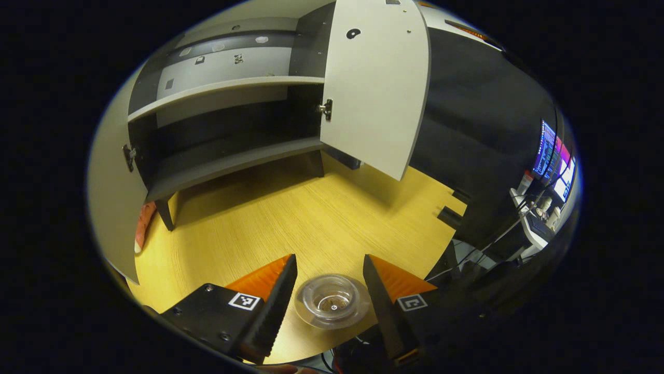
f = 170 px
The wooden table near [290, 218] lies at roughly 12.5 in from the camera.
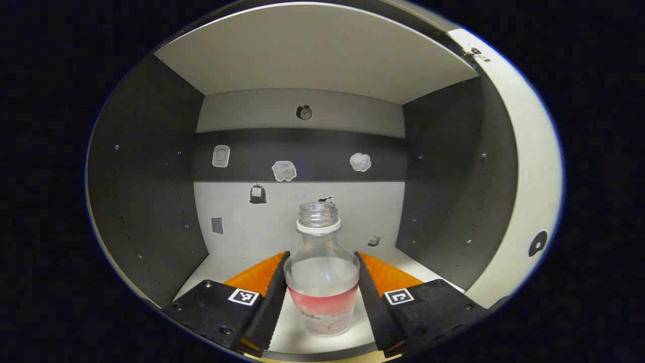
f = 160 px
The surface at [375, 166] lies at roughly 13.2 in from the camera.
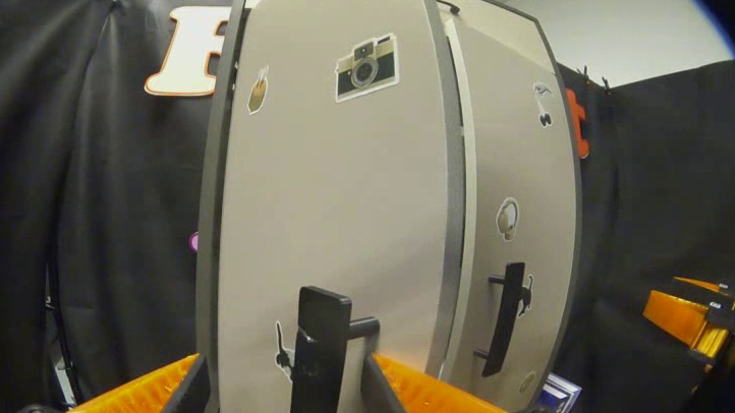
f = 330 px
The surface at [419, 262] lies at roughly 5.2 in from the camera.
